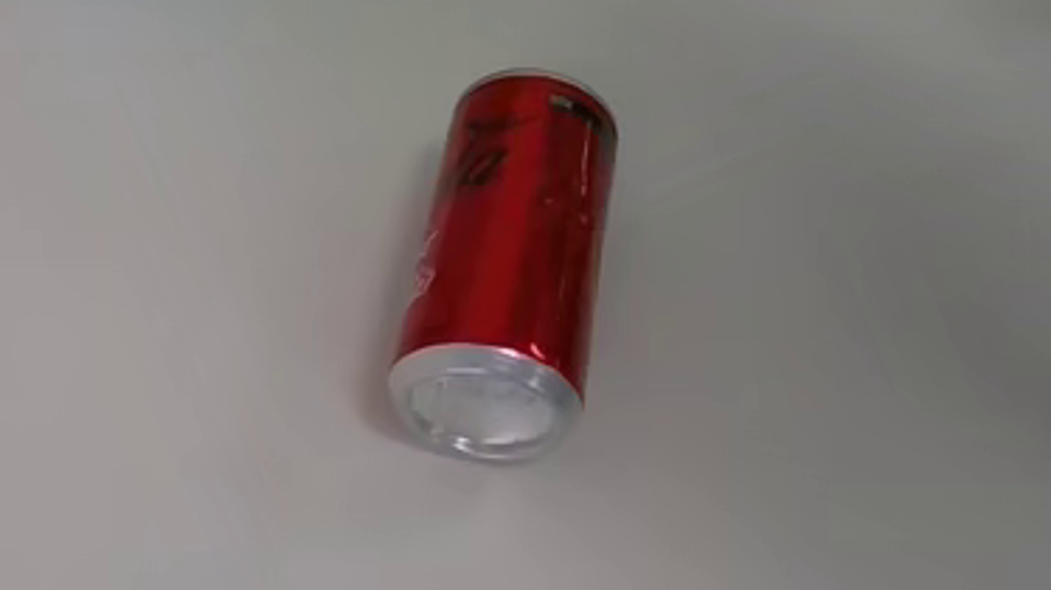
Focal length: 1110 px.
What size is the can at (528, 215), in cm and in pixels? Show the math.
True size ~ 11.1 cm
Endpoints: (469, 455), (562, 79)
Size in pixels = sqrt((562 - 469)**2 + (455 - 79)**2) = 387 px
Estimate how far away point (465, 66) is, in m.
0.388
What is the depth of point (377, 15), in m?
0.396
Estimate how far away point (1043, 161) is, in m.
0.395
